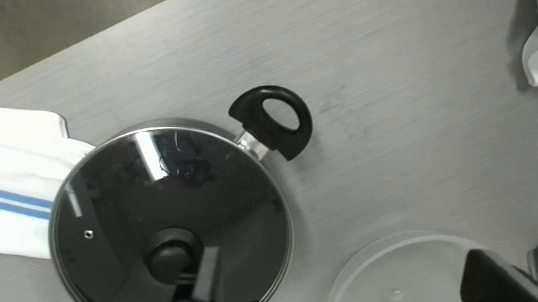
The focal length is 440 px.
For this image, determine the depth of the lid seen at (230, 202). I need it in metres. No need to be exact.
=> 0.43 m
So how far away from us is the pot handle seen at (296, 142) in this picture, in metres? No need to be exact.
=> 0.43 m
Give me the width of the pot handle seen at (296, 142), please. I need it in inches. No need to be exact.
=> 3 in
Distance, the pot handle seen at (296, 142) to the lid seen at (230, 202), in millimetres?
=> 89 mm
